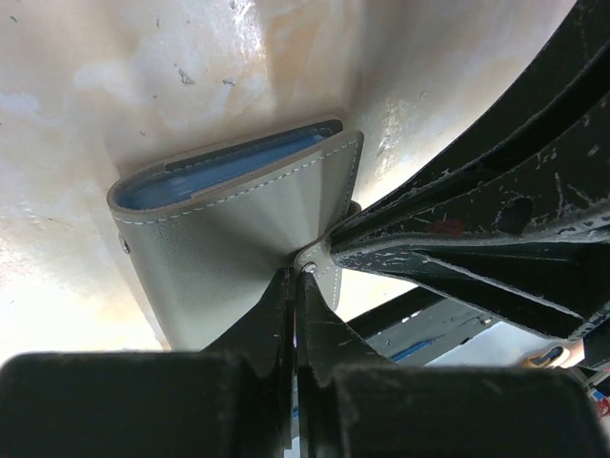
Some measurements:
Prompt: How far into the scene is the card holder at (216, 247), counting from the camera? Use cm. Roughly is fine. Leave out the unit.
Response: 12

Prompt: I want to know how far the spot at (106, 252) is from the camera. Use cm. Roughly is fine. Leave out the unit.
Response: 13

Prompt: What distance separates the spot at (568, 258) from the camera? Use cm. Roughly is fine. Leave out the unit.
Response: 11

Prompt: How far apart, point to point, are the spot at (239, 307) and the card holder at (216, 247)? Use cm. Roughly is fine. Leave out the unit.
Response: 4

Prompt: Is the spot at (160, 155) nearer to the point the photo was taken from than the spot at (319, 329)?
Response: no

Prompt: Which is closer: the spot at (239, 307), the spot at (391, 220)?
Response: spot at (391, 220)

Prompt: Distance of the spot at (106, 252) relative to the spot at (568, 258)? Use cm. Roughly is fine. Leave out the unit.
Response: 13

